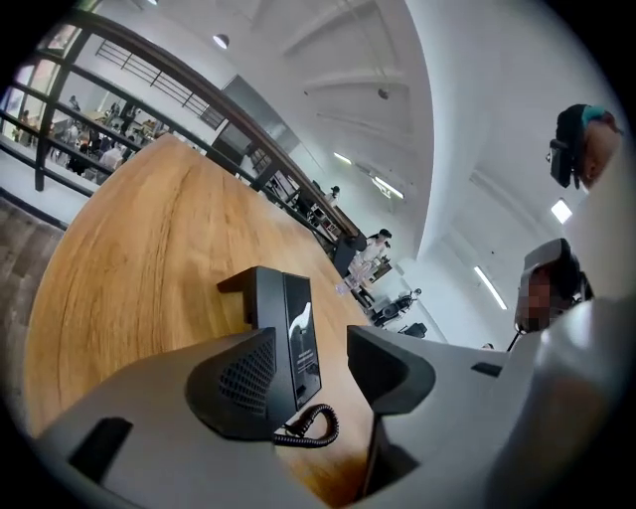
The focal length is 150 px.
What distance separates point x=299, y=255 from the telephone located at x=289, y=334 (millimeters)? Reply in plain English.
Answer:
Taking depth into account, point x=299, y=255 and the telephone located at x=289, y=334 are 413 millimeters apart.
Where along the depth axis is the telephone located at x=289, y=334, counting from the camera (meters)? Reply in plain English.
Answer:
The distance from the camera to the telephone located at x=289, y=334 is 0.170 meters.
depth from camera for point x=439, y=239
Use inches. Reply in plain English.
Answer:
Point x=439, y=239 sits 139.5 inches from the camera.
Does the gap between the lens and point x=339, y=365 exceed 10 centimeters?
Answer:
yep
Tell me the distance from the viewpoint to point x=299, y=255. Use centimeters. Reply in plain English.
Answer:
Point x=299, y=255 is at a depth of 57.1 centimeters.
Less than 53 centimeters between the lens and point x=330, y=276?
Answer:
nope
